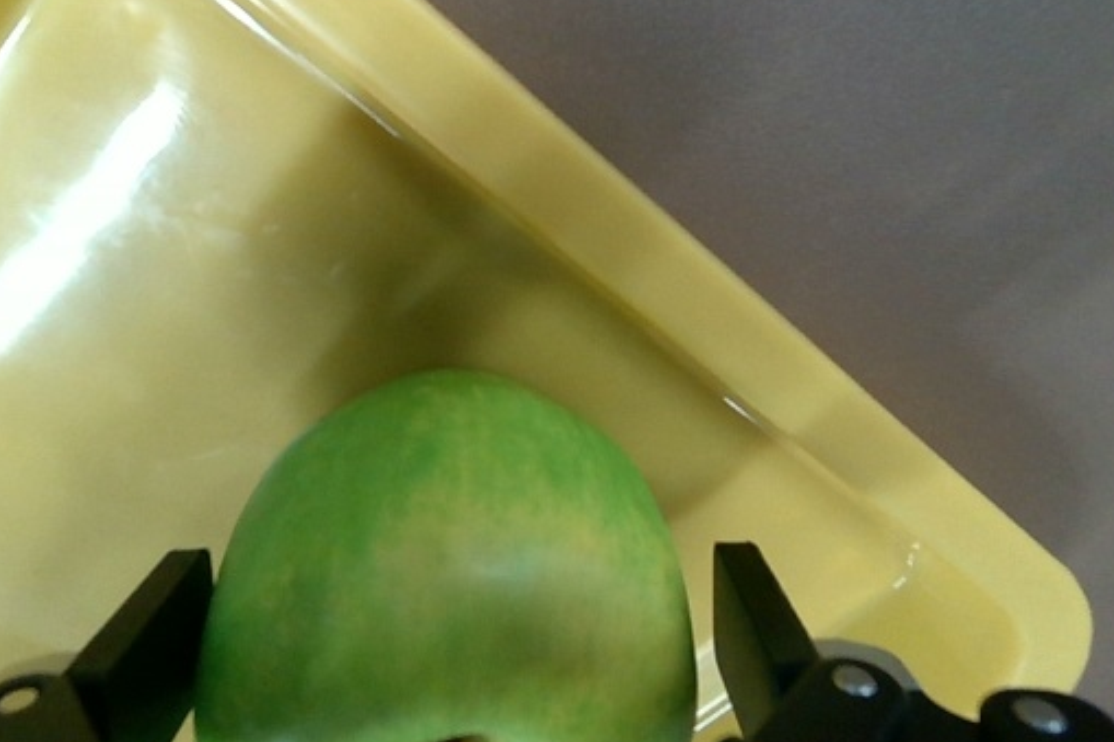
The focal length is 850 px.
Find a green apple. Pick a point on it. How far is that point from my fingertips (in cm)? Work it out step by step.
Where the fingertips would meet: pixel (465, 561), depth ≈ 16.4 cm
Green apple: pixel (454, 565), depth ≈ 11.3 cm
Forward = object depth - fingertip depth = 11.3 - 16.4 = -5.1 cm
Right of the fingertips ≈ 0.2 cm
Down from the fingertips ≈ -1.8 cm
Distance = sqrt(forward^2 + right^2 + down^2) = sqrt((-5.1)^2 + 0.2^2 + (-1.8)^2) = 5.4 cm
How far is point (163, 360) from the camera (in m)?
0.161
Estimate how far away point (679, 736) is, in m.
0.123
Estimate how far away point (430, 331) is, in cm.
16.0
